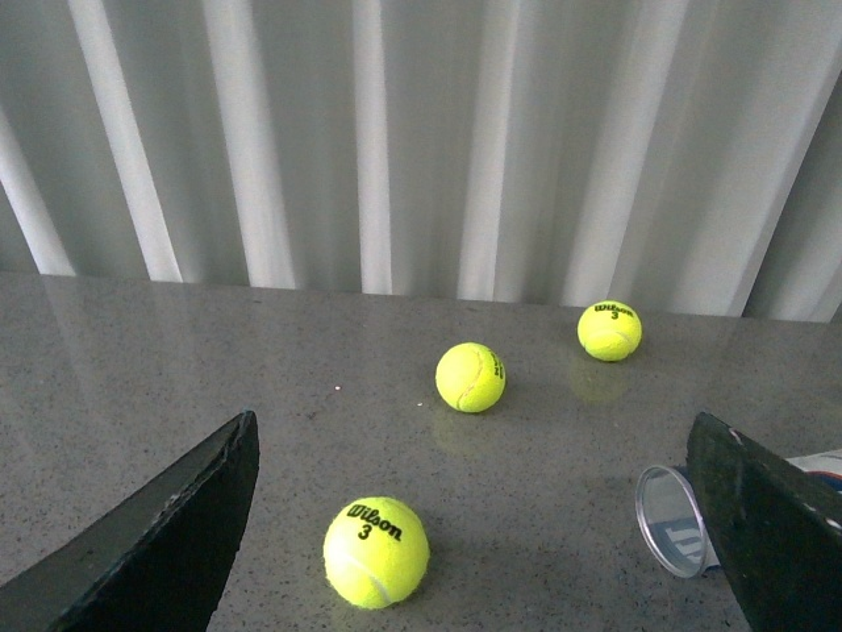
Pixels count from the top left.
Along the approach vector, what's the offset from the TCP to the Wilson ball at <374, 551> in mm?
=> 130 millimeters
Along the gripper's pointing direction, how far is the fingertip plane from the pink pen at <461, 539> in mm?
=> Not in this picture
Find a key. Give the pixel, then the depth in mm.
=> Not in the image
